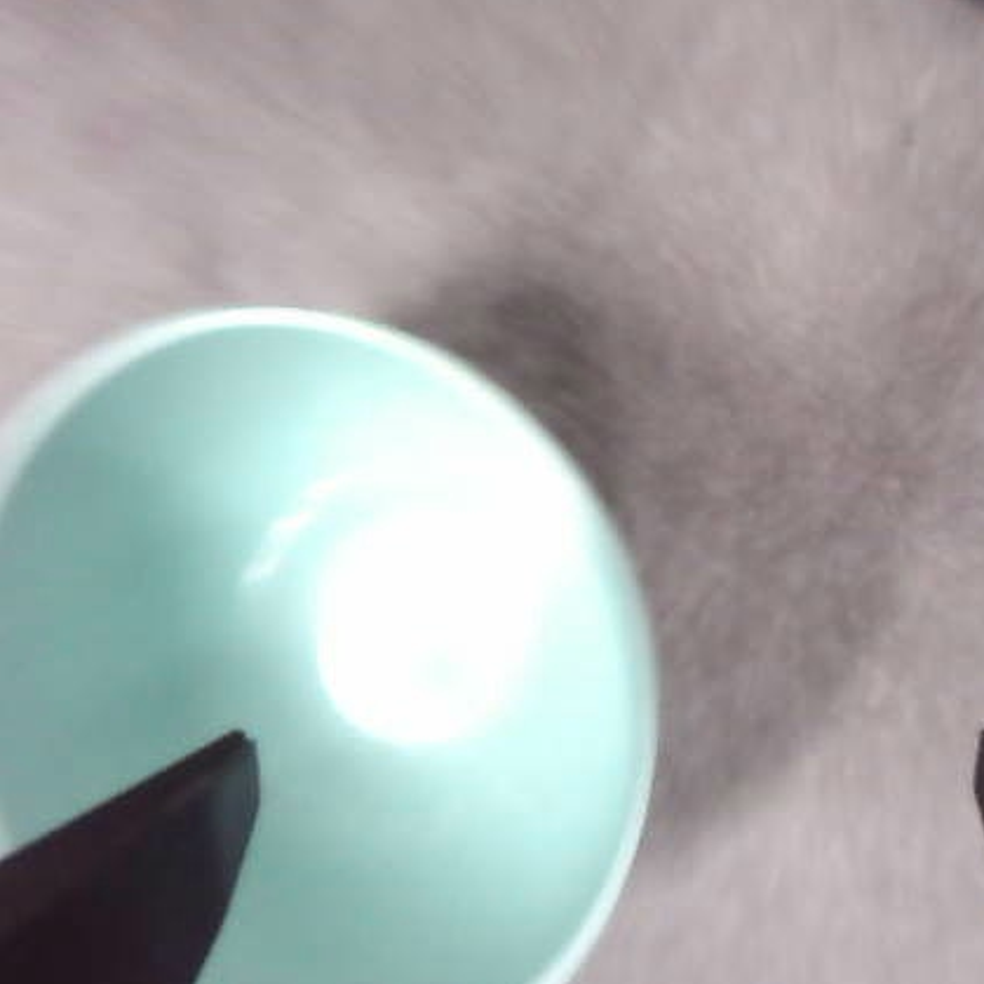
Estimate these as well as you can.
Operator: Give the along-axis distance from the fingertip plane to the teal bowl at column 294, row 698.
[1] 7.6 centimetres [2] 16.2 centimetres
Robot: [1]
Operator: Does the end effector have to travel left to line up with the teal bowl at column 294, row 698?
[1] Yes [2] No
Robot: [1]
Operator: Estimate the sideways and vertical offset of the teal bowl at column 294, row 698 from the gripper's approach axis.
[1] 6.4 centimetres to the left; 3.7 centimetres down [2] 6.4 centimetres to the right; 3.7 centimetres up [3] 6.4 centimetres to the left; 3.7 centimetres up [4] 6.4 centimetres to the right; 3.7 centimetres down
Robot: [1]
